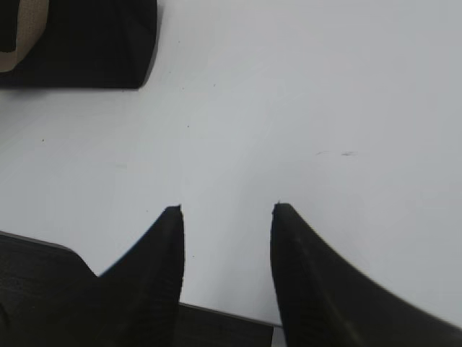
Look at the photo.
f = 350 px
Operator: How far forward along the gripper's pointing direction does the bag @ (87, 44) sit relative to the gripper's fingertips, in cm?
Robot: 28.8 cm
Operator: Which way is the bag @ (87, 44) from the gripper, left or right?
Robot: left
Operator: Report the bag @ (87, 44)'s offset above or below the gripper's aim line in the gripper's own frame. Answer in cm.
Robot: up: 3.0 cm
